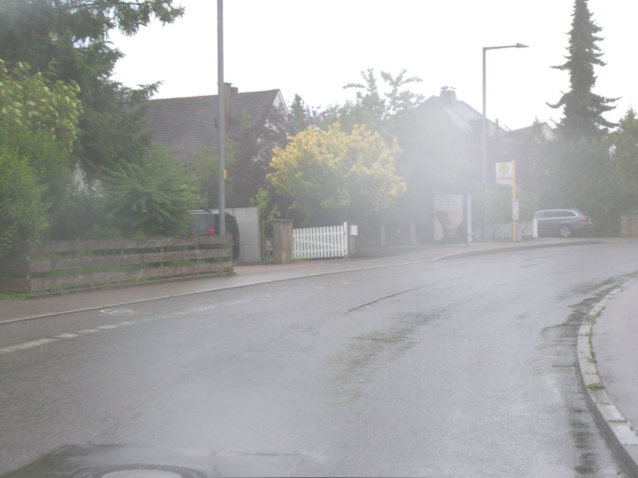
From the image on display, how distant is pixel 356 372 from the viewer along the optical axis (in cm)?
1308

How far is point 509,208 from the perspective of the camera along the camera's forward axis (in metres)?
58.8

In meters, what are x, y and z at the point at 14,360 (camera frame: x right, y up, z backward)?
(-3.00, -1.19, -13.44)

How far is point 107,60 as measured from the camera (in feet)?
102

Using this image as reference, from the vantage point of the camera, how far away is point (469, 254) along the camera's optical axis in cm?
4581

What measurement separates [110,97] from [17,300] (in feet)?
35.1

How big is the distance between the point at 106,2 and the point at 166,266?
8.01m

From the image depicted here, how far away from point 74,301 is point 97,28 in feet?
39.2

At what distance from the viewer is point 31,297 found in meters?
21.5

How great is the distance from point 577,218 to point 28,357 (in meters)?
57.0

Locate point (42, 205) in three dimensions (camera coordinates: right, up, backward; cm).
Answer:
(-455, 55, -2240)

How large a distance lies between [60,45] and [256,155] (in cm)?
2687

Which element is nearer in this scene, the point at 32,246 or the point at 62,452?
the point at 62,452

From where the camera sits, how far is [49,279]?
72.9 ft

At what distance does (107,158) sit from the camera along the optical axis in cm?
2984

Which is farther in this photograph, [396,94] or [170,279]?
[396,94]

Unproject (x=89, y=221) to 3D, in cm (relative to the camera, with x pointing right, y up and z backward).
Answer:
(-478, 36, -2838)

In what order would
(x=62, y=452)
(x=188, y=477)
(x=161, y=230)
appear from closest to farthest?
(x=188, y=477), (x=62, y=452), (x=161, y=230)

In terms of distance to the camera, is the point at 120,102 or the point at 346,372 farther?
the point at 120,102

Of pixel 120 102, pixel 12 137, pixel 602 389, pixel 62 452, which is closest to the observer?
pixel 62 452

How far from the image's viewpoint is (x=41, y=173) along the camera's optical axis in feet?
74.0

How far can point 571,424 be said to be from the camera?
10201 millimetres

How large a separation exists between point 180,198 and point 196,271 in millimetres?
1634
